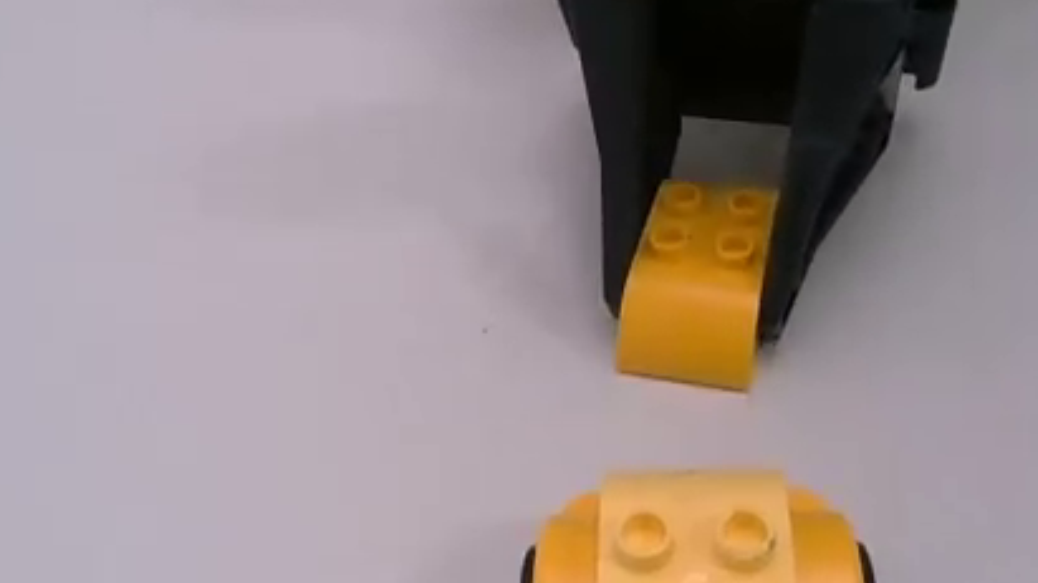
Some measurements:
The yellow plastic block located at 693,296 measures 1.2 inches across.
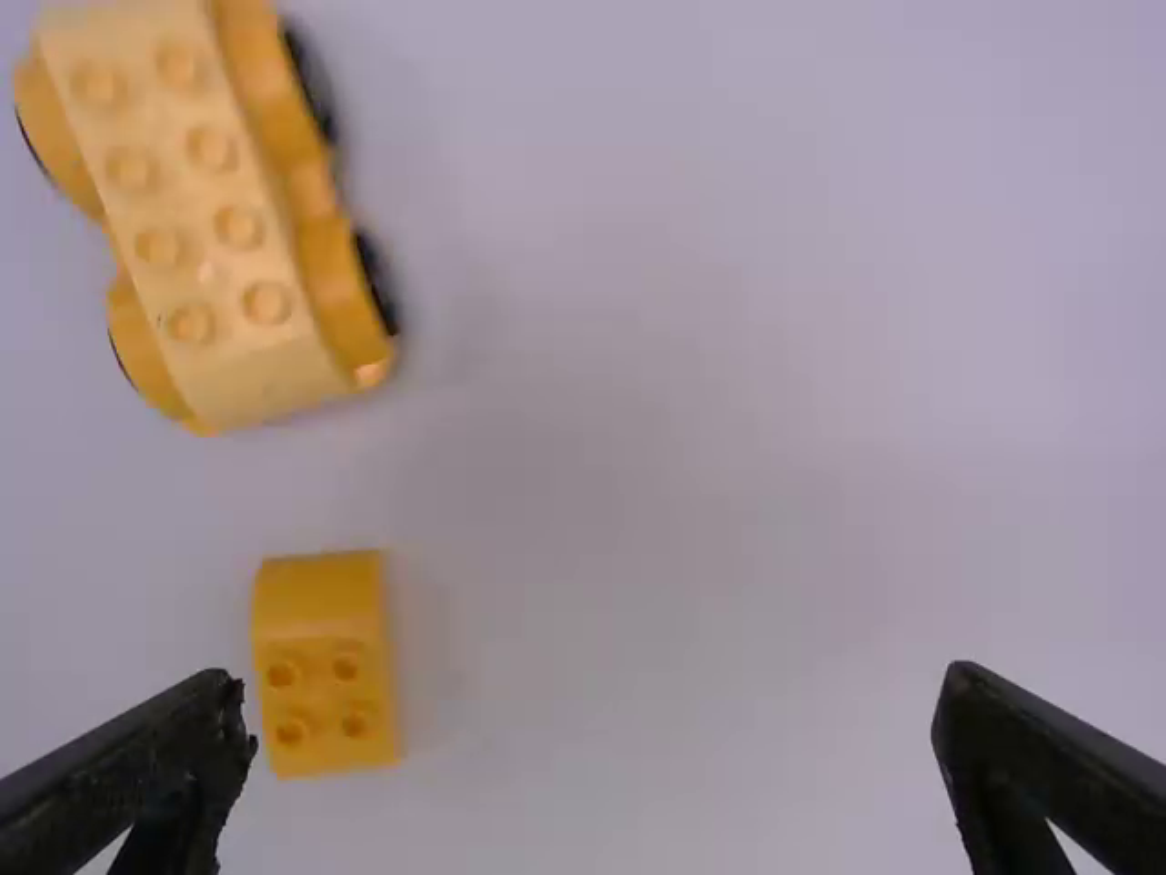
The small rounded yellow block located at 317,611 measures 1.2 inches across.
